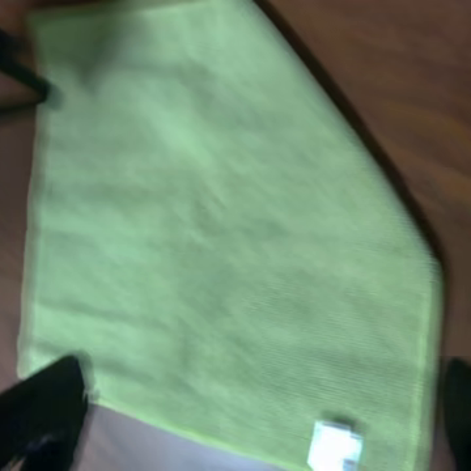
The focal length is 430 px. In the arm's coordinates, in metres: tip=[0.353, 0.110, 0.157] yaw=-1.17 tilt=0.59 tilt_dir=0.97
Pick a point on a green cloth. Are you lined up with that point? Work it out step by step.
Green cloth: at (233, 270)
Where the gripper would land: (355, 308)
Gap right in the image ≈ -0.078 m
Gap up in the image ≈ 0.022 m
Image right, in the arm's axes = (cos(yaw), sin(yaw)) = (cos(-1.17), sin(-1.17)) = (0.390, -0.921)
Image up, in the arm's axes = (-sin(yaw), cos(yaw)) = (0.921, 0.390)
Move = gap right · image right + gap up · image up = -0.078 · (0.390, -0.921) + 0.022 · (0.921, 0.390) = (-0.010, 0.080) m
New position = tip + move = (0.353, 0.110) + (-0.010, 0.080) = (0.343, 0.190) m
Length of the move = √((-0.010)² + 0.080²) = 0.081 m
Lined up (within 0.02 m)? 0.081 ≥ 0.02, so no
